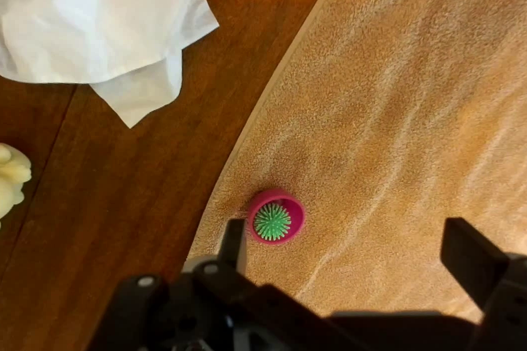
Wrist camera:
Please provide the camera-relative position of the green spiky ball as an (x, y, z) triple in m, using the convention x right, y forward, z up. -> -0.006, 0.370, -0.041
